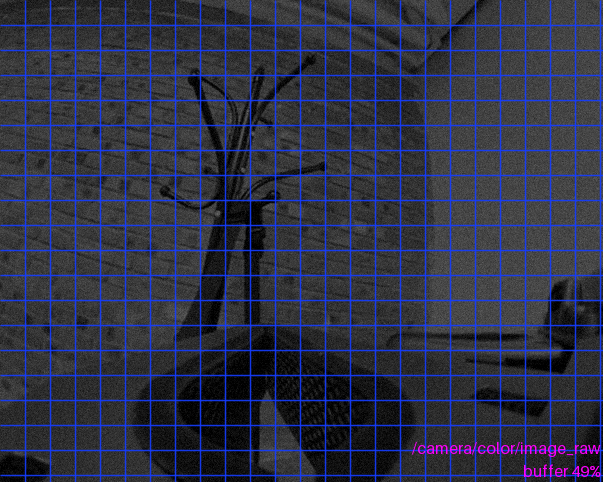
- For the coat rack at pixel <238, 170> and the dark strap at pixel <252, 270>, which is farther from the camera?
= coat rack
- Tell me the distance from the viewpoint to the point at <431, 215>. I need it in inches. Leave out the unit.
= 42.7
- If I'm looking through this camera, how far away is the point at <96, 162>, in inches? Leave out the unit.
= 22.0
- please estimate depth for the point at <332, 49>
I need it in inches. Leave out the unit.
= 41.1
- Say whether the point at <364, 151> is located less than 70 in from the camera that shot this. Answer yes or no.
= Yes
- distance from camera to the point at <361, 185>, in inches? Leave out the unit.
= 37.1
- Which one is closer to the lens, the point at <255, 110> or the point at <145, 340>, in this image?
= point at <255, 110>
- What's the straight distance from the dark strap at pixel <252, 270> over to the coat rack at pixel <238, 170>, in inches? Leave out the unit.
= 8.3
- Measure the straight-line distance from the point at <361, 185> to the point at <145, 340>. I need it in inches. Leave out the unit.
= 37.9
